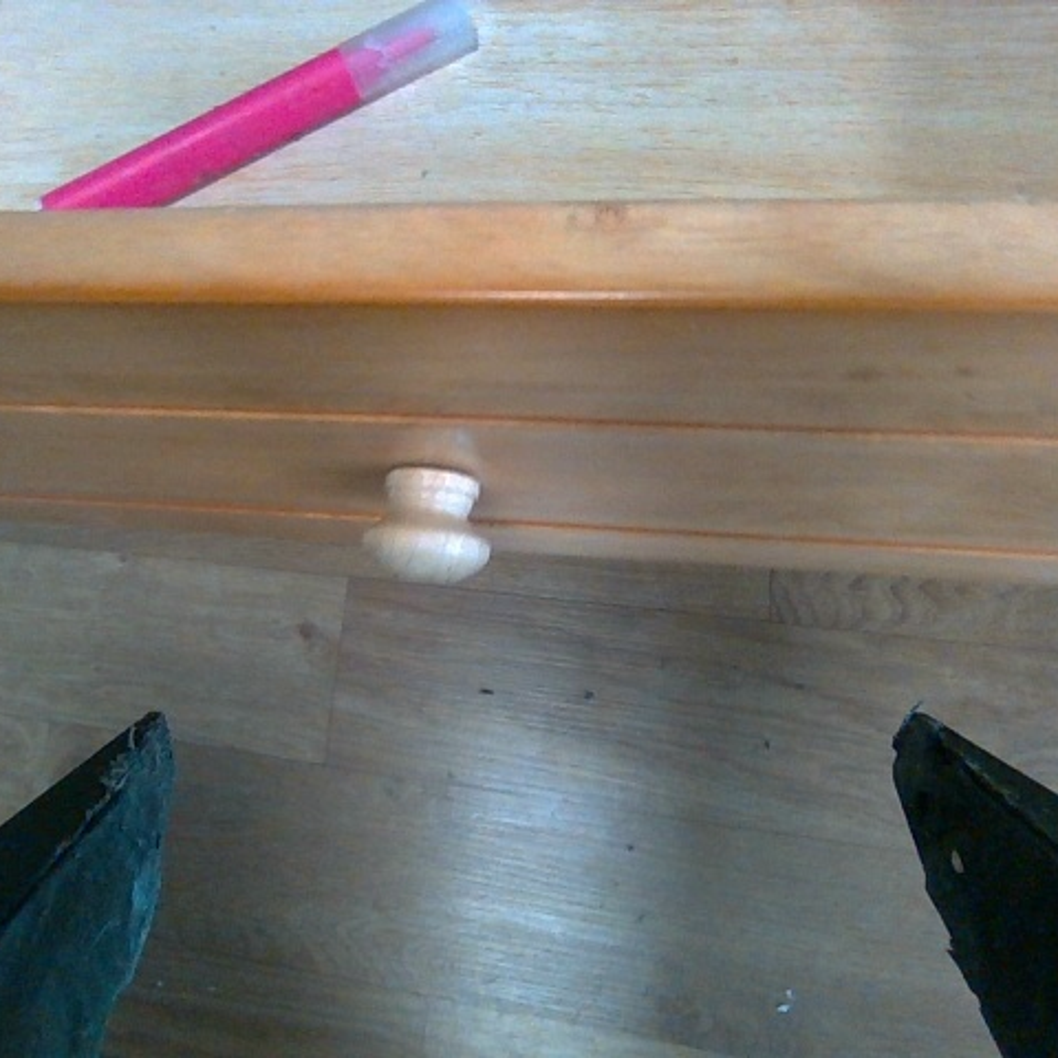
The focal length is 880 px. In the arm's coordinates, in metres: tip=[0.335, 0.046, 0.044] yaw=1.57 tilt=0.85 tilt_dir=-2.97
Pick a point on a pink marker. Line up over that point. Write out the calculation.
Pink marker: at (430, 34)
Going straight down, the gripper lands at: (599, 805)
Offset right in the picture ≈ -0.029 m
Offset up in the picture ≈ 0.194 m
Picture right, in the arm's axes = (cos(yaw), sin(yaw)) = (cos(1.57), sin(1.57)) = (0.001, 1.000)
Picture up, in the arm's axes = (-sin(yaw), cos(yaw)) = (-1.000, 0.001)
Move = offset right × picture right + offset up × picture up = -0.029 × (0.001, 1.000) + 0.194 × (-1.000, 0.001) = (-0.194, -0.029) m
Goal = tip + move = (0.335, 0.046) + (-0.194, -0.029) = (0.141, 0.017) m
Distance to move = √((-0.194)² + (-0.029)²) = 0.196 m
Lined up to begin with (within 0.02 m)? 0.196 ≥ 0.02, so no
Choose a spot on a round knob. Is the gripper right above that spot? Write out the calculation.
Round knob: at (426, 541)
Going straight down, the gripper lands at: (599, 805)
Offset right in the picture ≈ -0.022 m
Offset up in the picture ≈ 0.041 m
Picture right, in the arm's axes = (cos(yaw), sin(yaw)) = (cos(1.57), sin(1.57)) = (0.001, 1.000)
Picture up, in the arm's axes = (-sin(yaw), cos(yaw)) = (-1.000, 0.001)
Move = offset right × picture right + offset up × picture up = -0.022 × (0.001, 1.000) + 0.041 × (-1.000, 0.001) = (-0.041, -0.022) m
Goal = tip + move = (0.335, 0.046) + (-0.041, -0.022) = (0.294, 0.024) m
Distance to move = √((-0.041)² + (-0.022)²) = 0.047 m
Lined up (within 0.02 m)? 0.047 ≥ 0.02, so no
